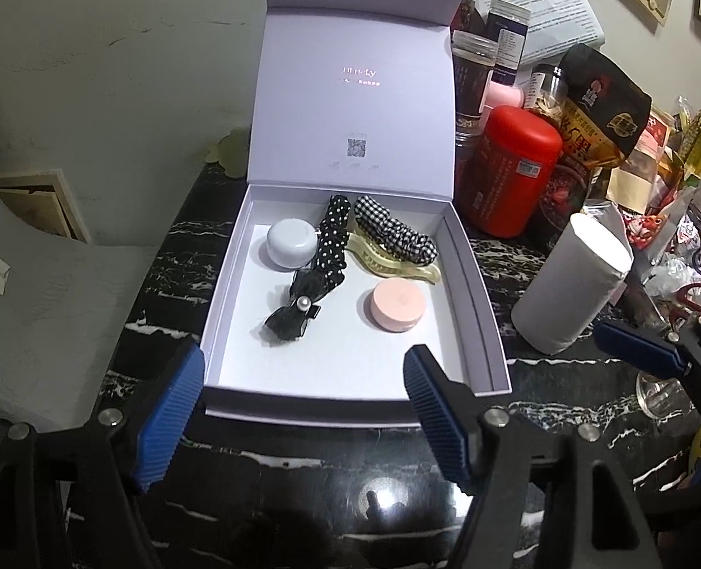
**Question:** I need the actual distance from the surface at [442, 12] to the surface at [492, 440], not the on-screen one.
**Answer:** 16.7 inches.

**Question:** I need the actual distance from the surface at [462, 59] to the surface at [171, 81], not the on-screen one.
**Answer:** 18.2 inches.

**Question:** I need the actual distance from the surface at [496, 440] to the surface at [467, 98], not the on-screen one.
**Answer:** 15.7 inches.

